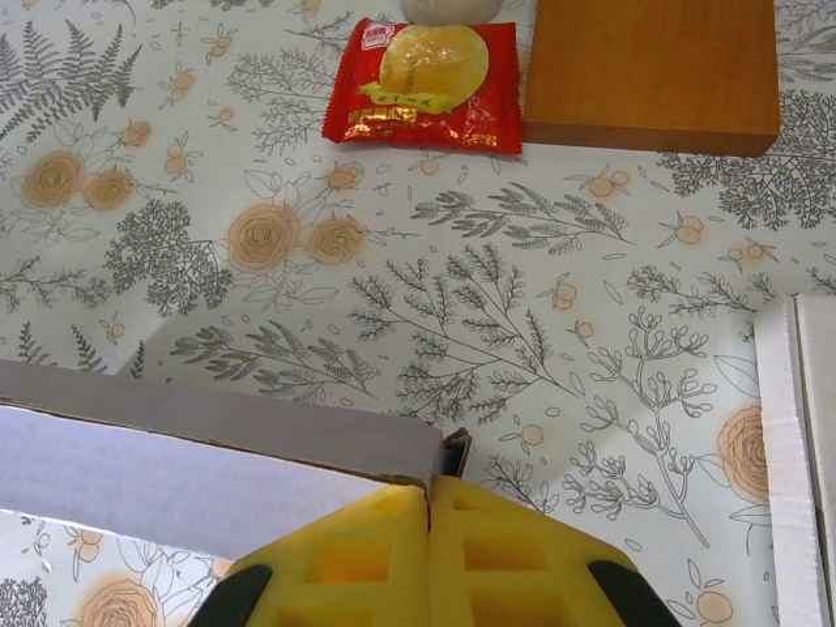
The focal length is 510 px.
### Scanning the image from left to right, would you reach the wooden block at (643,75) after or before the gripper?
after

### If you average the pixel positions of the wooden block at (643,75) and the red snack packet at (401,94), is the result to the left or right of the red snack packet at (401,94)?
right

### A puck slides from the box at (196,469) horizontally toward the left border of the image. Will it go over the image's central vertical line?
no

